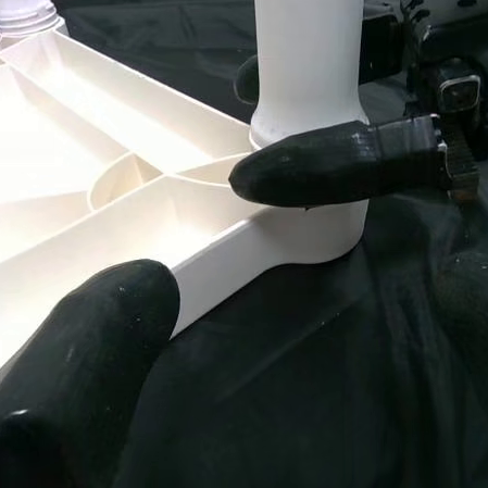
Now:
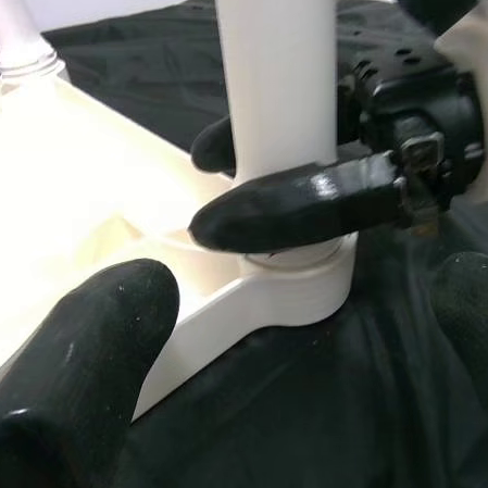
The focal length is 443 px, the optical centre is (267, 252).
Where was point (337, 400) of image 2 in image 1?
[347, 373]
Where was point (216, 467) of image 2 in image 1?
[216, 436]
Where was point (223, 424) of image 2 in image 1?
[224, 392]
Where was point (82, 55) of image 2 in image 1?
[92, 16]
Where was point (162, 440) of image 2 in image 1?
[159, 406]
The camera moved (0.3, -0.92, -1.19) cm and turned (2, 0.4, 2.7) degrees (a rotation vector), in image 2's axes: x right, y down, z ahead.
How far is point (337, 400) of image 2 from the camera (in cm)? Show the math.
In image 1: (347, 373)
Lens distortion: small
With the camera's turn undone = (347, 373) rotated by (-2, -0.4, -2.7) degrees = (351, 386)
Disparity in x = 351 - 337 = 14 px
Pixels from centre = 351 - 267 = 84 px
Depth = (focal length * move right - pixels from centre * move ahead) / disparity = (443 * 0.3 - 84 * (-1.19)) / 14 = (132.9 - (-99.96)) / 14 = 232.86 / 14 = 16.6 cm
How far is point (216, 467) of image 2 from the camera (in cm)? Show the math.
In image 1: (216, 436)
Lens distortion: small
With the camera's turn undone = (216, 436) rotated by (-2, -0.4, -2.7) degrees = (221, 457)
Disparity in y = 457 - 467 = -10 px
Pixels from centre = 457 - 252 = 205 px
Depth = (focal length * move down - pixels from centre * move ahead) / disparity = (443 * (-0.92) - 205 * (-1.19)) / (-10) = (-407.56 - (-243.95)) / (-10) = -163.61 / (-10) = 16.4 cm
